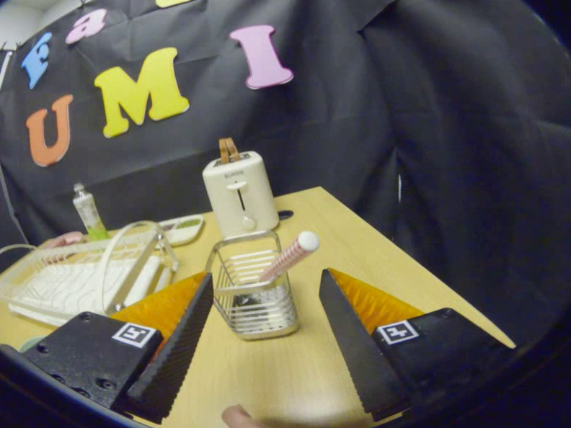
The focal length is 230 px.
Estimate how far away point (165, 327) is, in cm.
7.7
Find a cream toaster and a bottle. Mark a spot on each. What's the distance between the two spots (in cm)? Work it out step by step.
Cream toaster: at (236, 181), depth ~ 40.5 cm
Bottle: at (83, 202), depth ~ 45.5 cm
Gap in the image plane ~ 42.4 cm
Depth gap = 45.5 - 40.5 = 5.0 cm
Total distance = sqrt(gap in the image plane**2 + depth gap**2) = sqrt(42.4**2 + 5.0**2) = 42.7 cm
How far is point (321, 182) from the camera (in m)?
0.770
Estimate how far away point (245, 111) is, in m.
0.704
